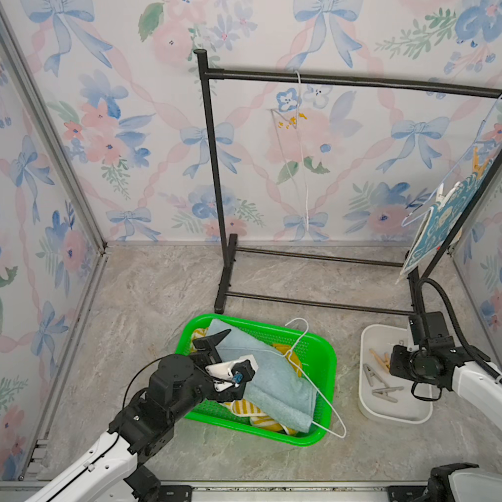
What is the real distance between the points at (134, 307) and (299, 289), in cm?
49.3
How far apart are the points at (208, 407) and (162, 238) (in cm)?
62.8
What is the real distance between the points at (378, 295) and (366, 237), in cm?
24.7
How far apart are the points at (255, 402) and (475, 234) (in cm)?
88.4
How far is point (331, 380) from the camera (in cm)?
83.3
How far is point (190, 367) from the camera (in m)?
0.60
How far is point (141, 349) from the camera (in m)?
0.99
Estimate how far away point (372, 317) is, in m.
1.06
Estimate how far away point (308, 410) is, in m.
0.83
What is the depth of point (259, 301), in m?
1.09
